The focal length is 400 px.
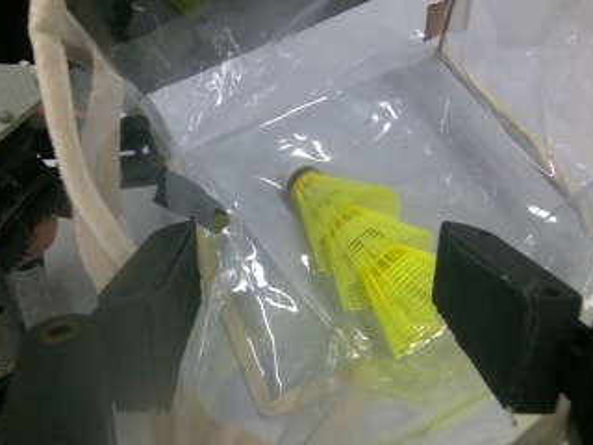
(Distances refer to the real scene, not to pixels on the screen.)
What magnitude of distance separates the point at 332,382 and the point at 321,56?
263 mm

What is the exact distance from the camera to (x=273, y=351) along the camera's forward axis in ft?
0.81

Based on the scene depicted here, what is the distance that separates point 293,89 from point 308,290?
0.565 feet

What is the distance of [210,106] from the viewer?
338 millimetres

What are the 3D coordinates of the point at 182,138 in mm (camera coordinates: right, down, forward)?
(-93, -69, 325)

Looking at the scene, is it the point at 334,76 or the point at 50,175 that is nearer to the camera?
the point at 50,175

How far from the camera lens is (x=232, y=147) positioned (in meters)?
0.32

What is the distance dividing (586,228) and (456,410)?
142 millimetres

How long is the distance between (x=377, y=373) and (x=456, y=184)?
140mm

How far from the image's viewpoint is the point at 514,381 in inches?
2.97

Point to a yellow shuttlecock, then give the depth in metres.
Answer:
(362, 251), 0.225 metres

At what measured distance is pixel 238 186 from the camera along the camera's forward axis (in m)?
0.30

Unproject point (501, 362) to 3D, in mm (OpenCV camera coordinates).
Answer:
(40, 27, 79)

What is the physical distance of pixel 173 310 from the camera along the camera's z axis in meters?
0.08

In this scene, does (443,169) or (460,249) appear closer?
(460,249)

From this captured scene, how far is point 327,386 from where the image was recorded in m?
0.24

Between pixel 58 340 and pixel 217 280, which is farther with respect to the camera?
pixel 217 280

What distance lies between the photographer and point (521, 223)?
0.882 ft
